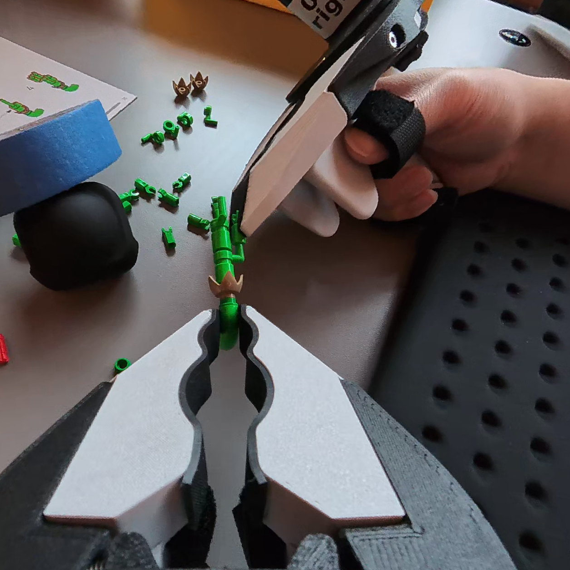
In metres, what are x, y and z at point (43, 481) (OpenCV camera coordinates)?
(-0.046, 0.038, 0.059)

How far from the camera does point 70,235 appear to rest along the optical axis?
15.7 centimetres

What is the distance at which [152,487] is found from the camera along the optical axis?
0.060m

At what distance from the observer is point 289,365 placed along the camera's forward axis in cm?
10.0

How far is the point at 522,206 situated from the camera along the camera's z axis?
27.9 centimetres

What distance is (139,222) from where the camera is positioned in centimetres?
22.3

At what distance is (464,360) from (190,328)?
5.63 inches

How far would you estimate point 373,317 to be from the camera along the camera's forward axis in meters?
0.221

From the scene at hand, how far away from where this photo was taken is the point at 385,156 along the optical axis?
19.4 centimetres

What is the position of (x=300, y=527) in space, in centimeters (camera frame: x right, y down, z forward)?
(0.2, 4.5, 6.2)

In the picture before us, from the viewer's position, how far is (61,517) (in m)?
0.053

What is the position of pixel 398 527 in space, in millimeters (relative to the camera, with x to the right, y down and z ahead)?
(19, 42, 61)

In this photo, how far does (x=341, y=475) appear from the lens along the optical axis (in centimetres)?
6.8
